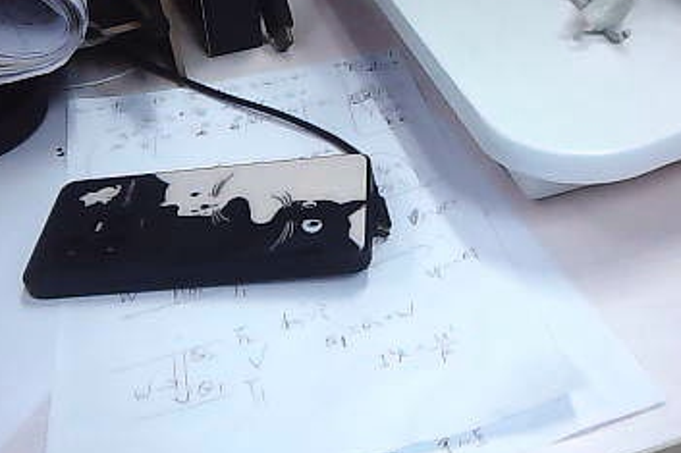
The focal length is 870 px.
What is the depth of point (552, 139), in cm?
38.8
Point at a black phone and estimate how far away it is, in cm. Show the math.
Position in the image: (272, 220)
Opposite edges: (37, 244), (371, 210)
Size in pixels = √((371 − 37)² + (244 − 210)²) = 336 px
True size ≈ 16.5 cm
Depth = focal length × true size ÷ size in pixels = 870 × 16.5 ÷ 336 = 42.7 cm
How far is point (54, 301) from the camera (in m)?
0.418
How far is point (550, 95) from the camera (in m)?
0.414
